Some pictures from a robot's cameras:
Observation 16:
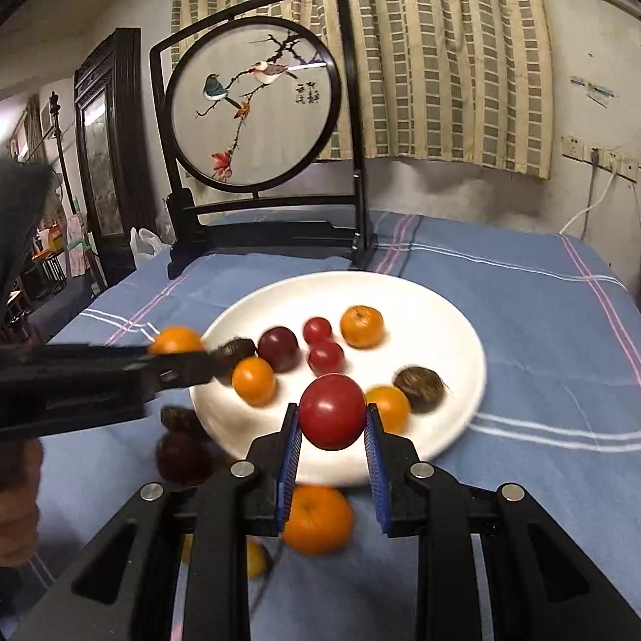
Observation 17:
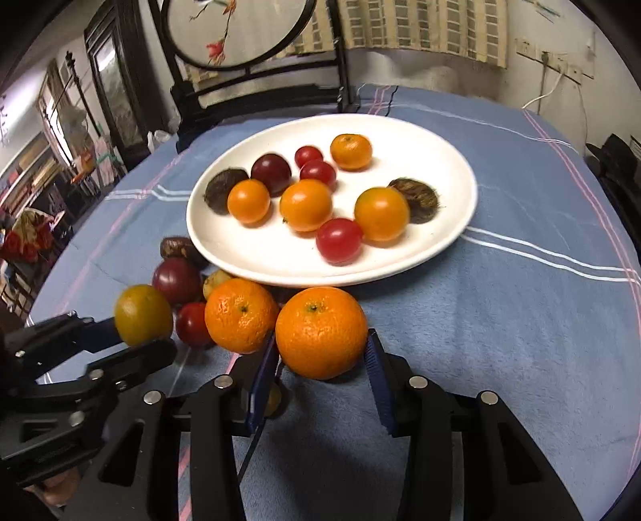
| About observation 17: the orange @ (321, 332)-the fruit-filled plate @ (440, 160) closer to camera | orange |
